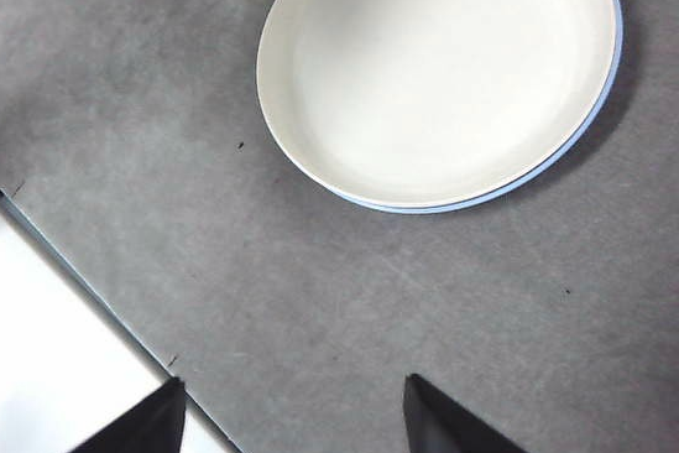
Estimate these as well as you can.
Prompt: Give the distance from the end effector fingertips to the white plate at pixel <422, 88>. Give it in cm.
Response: 27.5 centimetres.

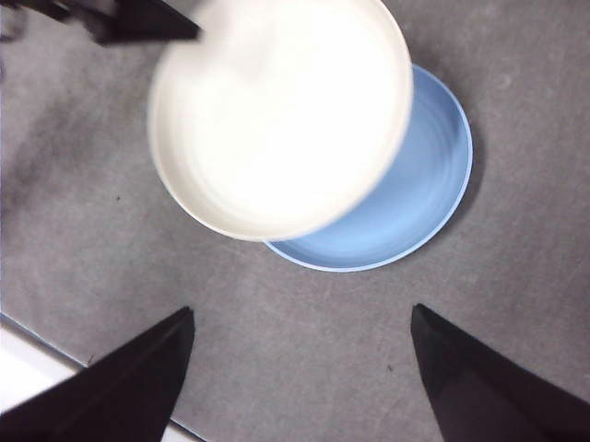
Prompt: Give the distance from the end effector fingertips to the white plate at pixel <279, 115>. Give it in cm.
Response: 21.1 centimetres.

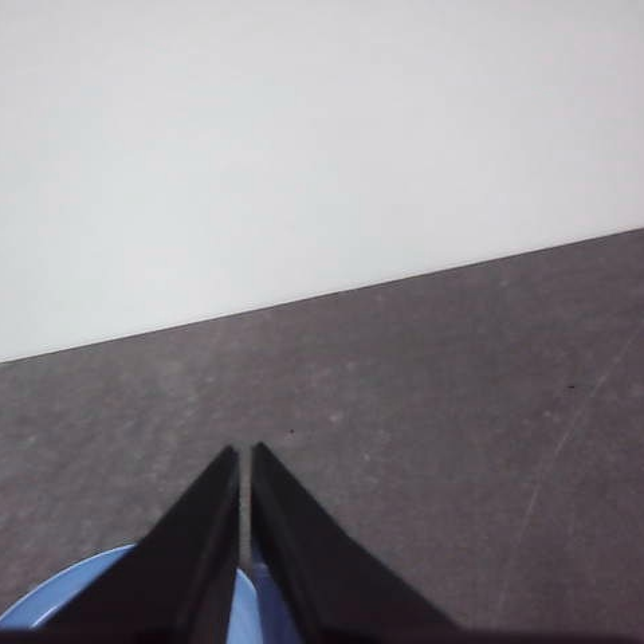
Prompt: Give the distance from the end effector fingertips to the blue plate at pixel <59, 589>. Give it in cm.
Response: 35.0 centimetres.

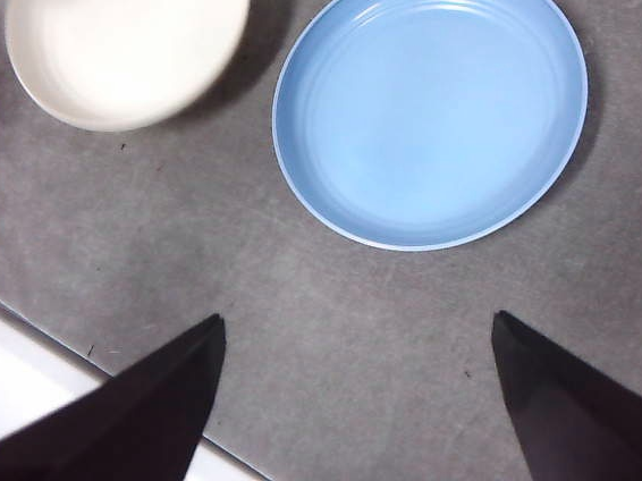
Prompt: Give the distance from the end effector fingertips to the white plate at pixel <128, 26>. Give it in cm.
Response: 41.1 centimetres.

